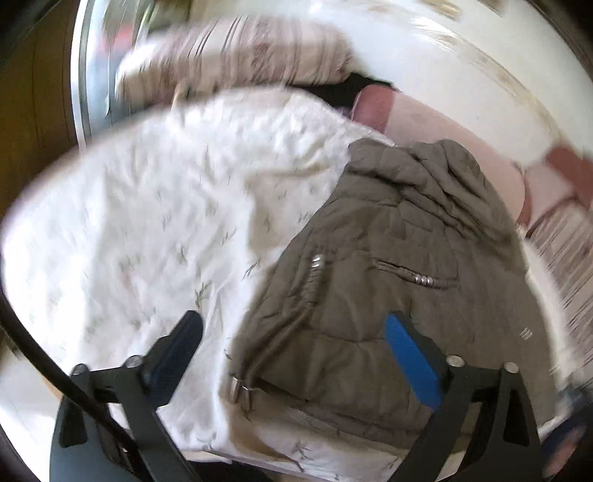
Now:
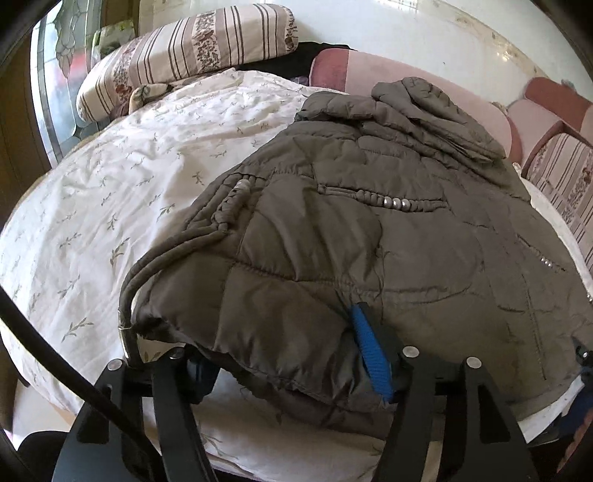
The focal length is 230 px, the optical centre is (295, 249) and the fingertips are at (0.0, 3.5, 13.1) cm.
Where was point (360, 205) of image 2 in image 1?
[400, 281]
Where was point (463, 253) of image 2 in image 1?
[464, 328]
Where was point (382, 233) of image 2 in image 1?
[412, 306]
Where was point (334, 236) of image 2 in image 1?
[384, 309]
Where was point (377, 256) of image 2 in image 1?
[408, 327]
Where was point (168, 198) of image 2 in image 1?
[250, 250]
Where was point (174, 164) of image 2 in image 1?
[242, 203]
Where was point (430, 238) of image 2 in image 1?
[443, 313]
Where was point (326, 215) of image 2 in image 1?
[379, 293]
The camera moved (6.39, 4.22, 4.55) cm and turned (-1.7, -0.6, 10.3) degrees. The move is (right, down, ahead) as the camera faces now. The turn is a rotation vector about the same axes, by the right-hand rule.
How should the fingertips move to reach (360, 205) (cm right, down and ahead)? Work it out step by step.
Same point in image 1: (400, 281)
Lens distortion: too large to triangulate
Depth ≈ 16.2 cm
Right of the camera ≈ 4.8 cm
Down from the camera ≈ -3.2 cm
Offset = (right, down, depth) − fingertips = (4.8, -3.2, 16.2) − (0.0, 3.5, 13.1) = (4.8, -6.7, 3.1) cm
Is that point where the fingertips would close? no
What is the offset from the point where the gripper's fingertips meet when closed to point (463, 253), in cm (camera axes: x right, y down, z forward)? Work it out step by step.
Same point in image 1: (464, 328)
Lens distortion: too large to triangulate
Depth ≈ 14.0 cm
Right of the camera ≈ 12.7 cm
Down from the camera ≈ 0.4 cm
Offset = (right, down, depth) − fingertips = (12.7, 0.4, 14.0) − (0.0, 3.5, 13.1) = (12.7, -3.1, 0.9) cm
Is that point where the fingertips would close? no
